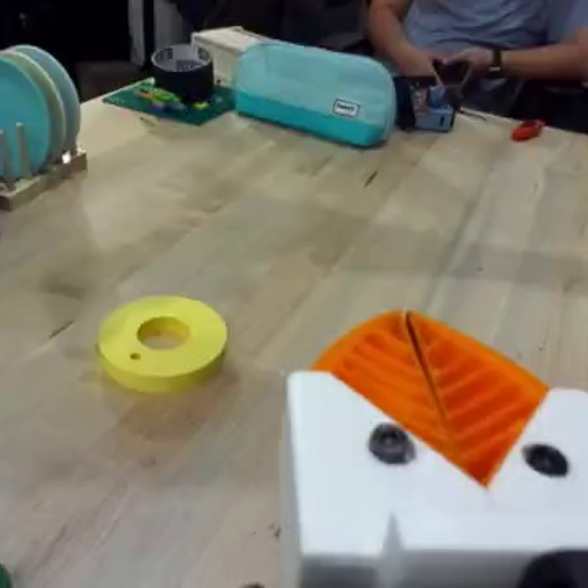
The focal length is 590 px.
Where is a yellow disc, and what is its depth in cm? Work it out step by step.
Location: (164, 332)
Edge pixels: (98, 344), (224, 344)
Span in pixels = 224 - 98 = 126 px
Real span ≈ 8.5 cm
Depth = focal length * real span / span in pixels = 590 * 8.5 / 126 = 39.8 cm
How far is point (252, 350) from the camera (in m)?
0.431
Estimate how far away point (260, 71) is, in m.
0.802
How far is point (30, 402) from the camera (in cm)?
37.6
